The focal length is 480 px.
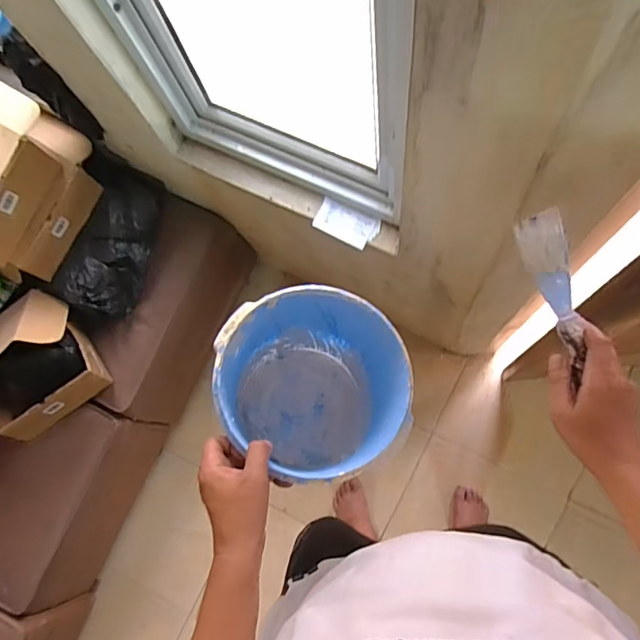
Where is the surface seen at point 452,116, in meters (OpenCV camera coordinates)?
(0.133, -0.195, 0.529)

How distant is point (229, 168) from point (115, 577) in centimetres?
131.5

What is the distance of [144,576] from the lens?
4.981 ft

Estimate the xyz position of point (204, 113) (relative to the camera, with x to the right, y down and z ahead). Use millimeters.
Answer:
(-221, -373, 997)

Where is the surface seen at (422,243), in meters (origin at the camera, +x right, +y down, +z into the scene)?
(0.168, -0.114, 0.823)

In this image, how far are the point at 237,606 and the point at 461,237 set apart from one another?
0.578m

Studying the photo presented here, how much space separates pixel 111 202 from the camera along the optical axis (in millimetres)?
1161

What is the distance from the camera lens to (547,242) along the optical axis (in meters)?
0.496

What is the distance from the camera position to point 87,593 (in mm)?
1352

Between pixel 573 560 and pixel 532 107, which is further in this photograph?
pixel 573 560

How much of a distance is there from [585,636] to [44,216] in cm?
119.8

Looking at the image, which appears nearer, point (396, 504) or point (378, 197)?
point (378, 197)

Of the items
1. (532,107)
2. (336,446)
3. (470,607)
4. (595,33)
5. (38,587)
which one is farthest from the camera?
(38,587)

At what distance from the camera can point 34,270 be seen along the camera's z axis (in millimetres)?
1117

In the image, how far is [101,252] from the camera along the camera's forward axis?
1.150 m

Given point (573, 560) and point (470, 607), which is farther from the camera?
point (573, 560)

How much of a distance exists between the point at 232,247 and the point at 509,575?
3.828 feet

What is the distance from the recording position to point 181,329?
1.268 m

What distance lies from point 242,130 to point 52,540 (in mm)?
1058

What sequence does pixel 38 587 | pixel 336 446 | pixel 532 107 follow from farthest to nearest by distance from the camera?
1. pixel 38 587
2. pixel 336 446
3. pixel 532 107

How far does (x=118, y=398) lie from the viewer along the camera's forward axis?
3.822 feet

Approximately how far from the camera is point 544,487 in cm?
125.9

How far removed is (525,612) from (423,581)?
80 millimetres
